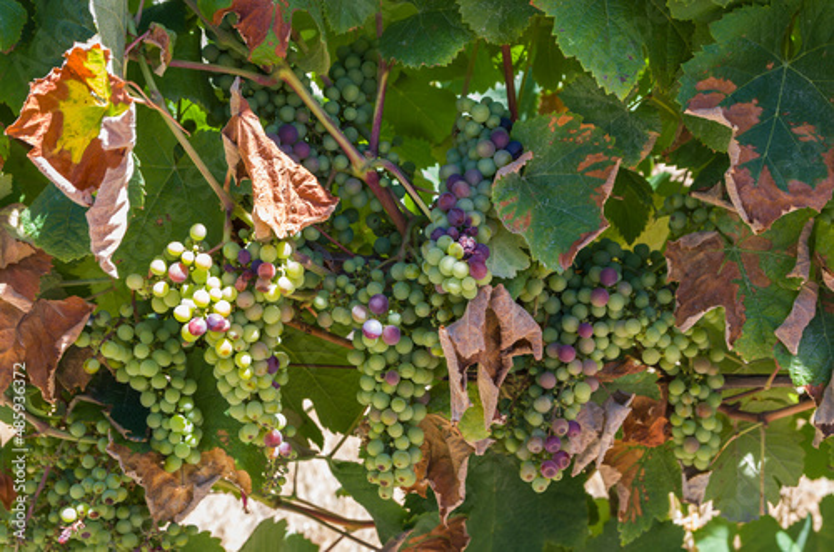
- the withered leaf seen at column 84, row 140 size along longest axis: 15 centimetres.
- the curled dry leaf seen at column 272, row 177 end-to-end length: 11 centimetres.
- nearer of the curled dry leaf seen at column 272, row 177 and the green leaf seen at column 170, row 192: The curled dry leaf.
